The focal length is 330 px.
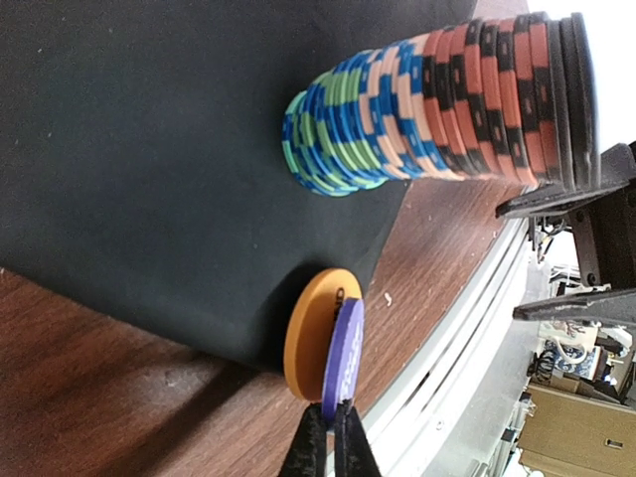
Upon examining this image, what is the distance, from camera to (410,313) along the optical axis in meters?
0.182

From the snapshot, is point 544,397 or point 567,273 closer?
point 567,273

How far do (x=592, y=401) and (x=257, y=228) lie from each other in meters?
2.860

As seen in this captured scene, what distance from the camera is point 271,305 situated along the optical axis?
0.337 feet

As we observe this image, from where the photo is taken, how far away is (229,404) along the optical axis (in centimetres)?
10.3

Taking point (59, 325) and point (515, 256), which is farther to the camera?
point (515, 256)

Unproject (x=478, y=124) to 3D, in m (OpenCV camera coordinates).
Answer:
(0.030, -0.024, 0.058)

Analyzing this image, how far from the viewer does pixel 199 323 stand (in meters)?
0.084

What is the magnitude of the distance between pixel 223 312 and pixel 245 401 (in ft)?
0.134

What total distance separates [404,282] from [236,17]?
0.472 ft

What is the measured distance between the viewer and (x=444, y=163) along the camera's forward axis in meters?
0.073

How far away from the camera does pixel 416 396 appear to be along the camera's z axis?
20.7 centimetres

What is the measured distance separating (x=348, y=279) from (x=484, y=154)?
0.066 meters

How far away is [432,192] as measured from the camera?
0.604 ft

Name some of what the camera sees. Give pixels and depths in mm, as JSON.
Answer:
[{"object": "orange disc", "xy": [310, 333], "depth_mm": 100}]

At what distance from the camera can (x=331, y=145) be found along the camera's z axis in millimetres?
89

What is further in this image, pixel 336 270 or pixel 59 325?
pixel 336 270

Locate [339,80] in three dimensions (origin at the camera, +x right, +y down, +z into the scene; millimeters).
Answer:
(3, -45, 82)
